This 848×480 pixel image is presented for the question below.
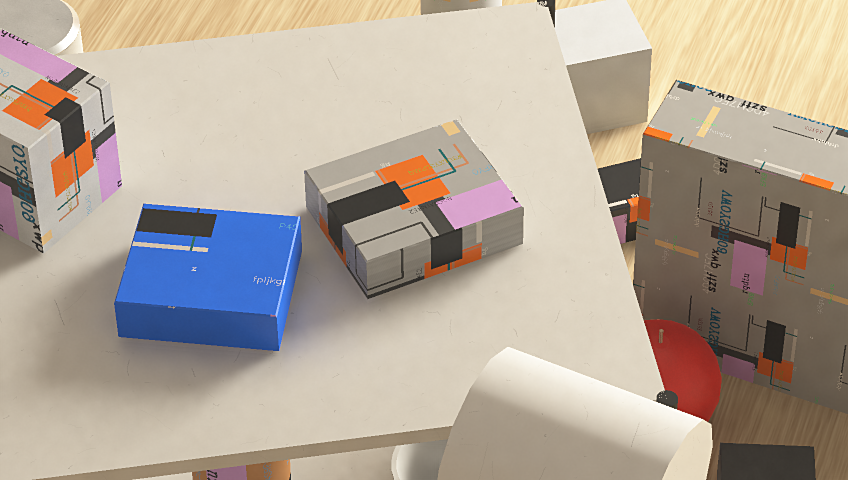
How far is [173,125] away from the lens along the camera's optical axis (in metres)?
1.479

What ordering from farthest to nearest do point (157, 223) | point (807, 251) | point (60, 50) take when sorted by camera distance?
point (60, 50) → point (807, 251) → point (157, 223)

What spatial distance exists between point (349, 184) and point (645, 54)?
548 mm

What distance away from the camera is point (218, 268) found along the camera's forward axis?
1363mm

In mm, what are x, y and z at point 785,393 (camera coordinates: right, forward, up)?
(235, 1763, -100)

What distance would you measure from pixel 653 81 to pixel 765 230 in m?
0.332

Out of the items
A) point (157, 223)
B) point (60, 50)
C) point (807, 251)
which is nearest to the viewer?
point (157, 223)

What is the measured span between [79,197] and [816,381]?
554mm

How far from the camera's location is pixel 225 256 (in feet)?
4.493

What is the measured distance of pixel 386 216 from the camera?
1387 millimetres

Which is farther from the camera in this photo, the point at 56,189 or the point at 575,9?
the point at 575,9

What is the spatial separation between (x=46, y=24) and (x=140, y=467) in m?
0.629

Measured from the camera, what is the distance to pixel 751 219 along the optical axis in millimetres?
1673

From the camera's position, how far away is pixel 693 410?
169.2 cm

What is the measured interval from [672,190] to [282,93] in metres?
0.304

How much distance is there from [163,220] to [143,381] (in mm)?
92

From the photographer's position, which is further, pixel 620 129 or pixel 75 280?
pixel 620 129

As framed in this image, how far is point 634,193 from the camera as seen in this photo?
6.068 ft

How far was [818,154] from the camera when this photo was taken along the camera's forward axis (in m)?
1.651

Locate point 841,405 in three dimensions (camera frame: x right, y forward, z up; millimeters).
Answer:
(269, 1747, -107)

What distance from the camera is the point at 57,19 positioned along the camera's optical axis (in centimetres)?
187.0

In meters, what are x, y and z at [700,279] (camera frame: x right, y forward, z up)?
(0.176, 1.728, -0.025)
